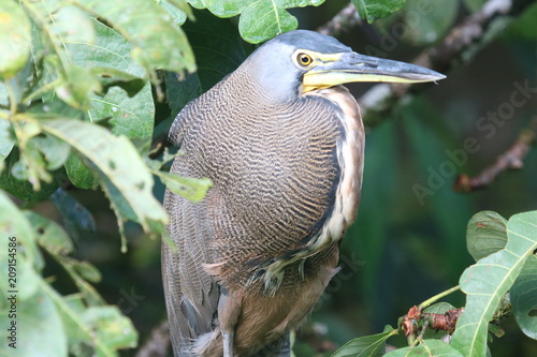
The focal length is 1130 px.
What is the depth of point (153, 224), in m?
0.669
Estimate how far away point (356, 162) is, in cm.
91.7
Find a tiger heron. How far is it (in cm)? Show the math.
Location: (265, 194)
Endpoints: (207, 355), (327, 36)
Apparent size = sqrt((327 - 207)**2 + (355 - 36)**2) = 341 px
Real size ~ 28.0 cm
Depth = focal length * real size / apparent size = 1130 * 28.0 / 341 = 92.8 cm
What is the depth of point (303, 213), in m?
0.914
